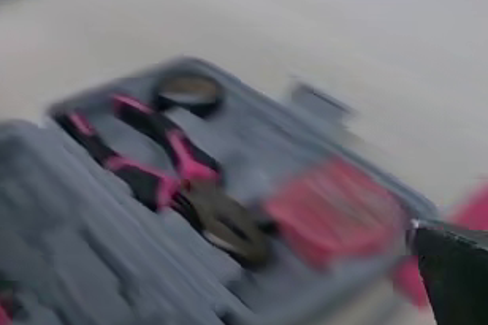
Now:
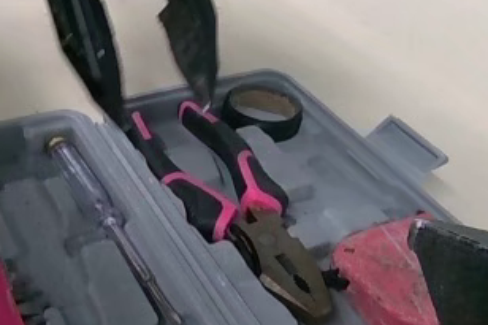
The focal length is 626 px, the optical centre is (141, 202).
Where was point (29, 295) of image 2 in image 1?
[2, 283]
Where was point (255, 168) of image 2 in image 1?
[188, 145]
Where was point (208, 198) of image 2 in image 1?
[149, 177]
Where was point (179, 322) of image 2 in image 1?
[141, 284]
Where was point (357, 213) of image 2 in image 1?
[281, 168]
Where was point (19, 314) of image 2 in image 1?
out of view
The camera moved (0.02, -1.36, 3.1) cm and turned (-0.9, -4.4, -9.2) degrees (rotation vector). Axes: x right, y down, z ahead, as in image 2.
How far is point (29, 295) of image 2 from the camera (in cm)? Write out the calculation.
In image 1: (2, 283)
Lens distortion: small
With the camera's turn undone = (2, 283) rotated by (0.9, 4.4, 9.2) degrees = (42, 253)
Parallax in y = 253 − 295 = -42 px
Pixels from centre = 253 − 202 = 51 px
Depth = (focal length × move down − pixels from centre × move ahead) ÷ parallax = (626 × (-1.36) − 51 × 3.1) ÷ (-42) = (-851.36 − 158.1) ÷ (-42) = -1009.46 ÷ (-42) = 24.0 cm
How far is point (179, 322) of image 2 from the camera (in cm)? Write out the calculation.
In image 1: (141, 284)
Lens distortion: small
With the camera's turn undone = (141, 284) rotated by (0.9, 4.4, 9.2) degrees = (177, 277)
Parallax in y = 277 − 322 = -45 px
Pixels from centre = 277 − 202 = 75 px
Depth = (focal length × move down − pixels from centre × move ahead) ÷ parallax = (626 × (-1.36) − 75 × 3.1) ÷ (-45) = (-851.36 − 232.5) ÷ (-45) = -1083.86 ÷ (-45) = 24.1 cm
